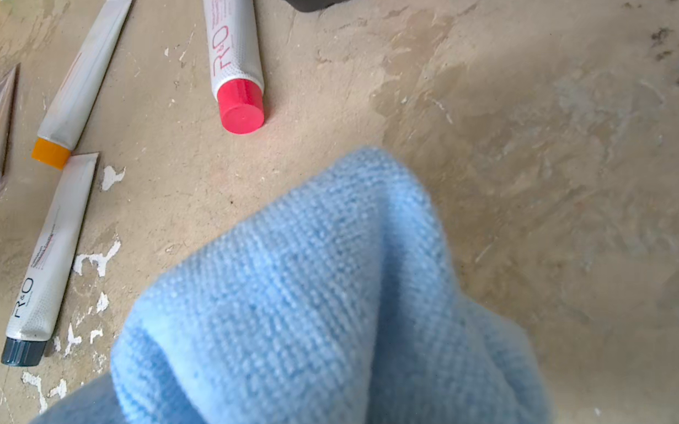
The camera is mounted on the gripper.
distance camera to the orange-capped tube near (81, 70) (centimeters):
31
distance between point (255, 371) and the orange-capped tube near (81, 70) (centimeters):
36
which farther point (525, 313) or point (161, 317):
point (525, 313)
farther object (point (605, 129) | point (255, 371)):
point (605, 129)
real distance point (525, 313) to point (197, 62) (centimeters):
26
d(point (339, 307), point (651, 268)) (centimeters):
14
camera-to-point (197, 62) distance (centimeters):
28
